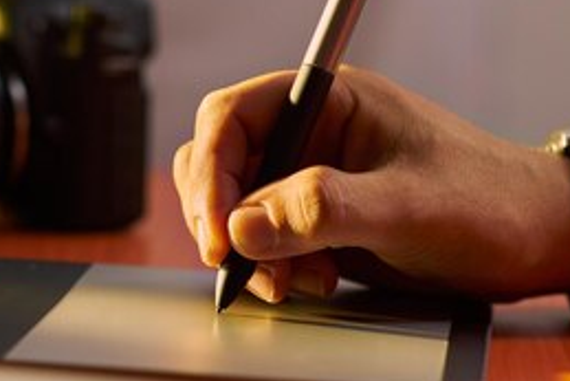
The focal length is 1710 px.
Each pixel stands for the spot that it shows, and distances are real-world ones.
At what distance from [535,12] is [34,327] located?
46.4 inches

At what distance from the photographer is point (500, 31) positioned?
1.80 meters

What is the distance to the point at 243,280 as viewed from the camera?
2.48 feet

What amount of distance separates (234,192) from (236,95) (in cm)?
6

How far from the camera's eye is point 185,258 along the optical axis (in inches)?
36.9

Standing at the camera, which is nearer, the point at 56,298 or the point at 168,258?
the point at 56,298

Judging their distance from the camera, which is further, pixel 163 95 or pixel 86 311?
pixel 163 95

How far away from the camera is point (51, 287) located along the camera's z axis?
30.7 inches

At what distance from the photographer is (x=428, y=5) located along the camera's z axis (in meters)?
1.79

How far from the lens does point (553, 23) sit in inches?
70.6

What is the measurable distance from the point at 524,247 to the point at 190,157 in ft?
0.53

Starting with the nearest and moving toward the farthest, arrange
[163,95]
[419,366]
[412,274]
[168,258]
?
1. [419,366]
2. [412,274]
3. [168,258]
4. [163,95]

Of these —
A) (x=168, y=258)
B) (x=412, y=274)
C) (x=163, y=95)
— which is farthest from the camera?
(x=163, y=95)

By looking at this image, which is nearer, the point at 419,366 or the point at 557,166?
the point at 419,366

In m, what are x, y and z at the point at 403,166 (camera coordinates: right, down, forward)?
(0.05, -0.01, 0.79)

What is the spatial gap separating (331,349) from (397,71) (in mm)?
1134

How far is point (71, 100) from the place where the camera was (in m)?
1.02

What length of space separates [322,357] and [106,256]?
0.99 ft

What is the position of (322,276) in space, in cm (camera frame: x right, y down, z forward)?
(2, 4, 78)

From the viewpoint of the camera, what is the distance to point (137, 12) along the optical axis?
3.53ft

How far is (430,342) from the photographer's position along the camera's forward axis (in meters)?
0.70

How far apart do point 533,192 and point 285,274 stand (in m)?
0.13

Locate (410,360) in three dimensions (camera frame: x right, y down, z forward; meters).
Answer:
(0.05, 0.07, 0.67)
